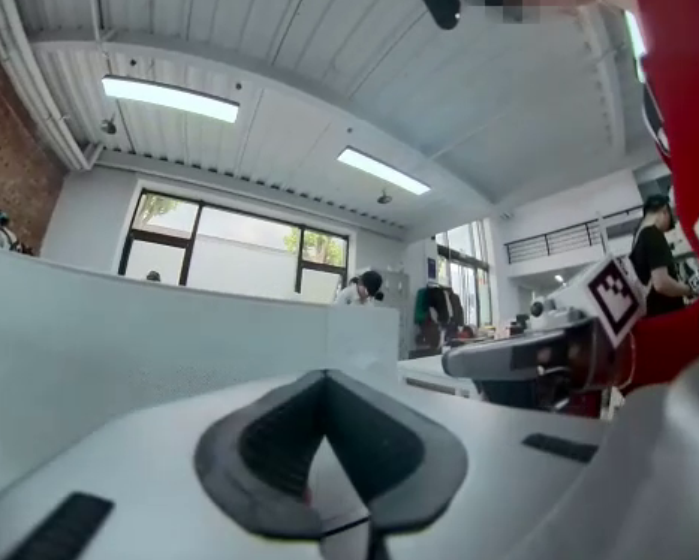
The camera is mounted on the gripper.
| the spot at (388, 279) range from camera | 3.72 m. |
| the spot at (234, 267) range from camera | 2.94 m. |
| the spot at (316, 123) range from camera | 1.91 m. |
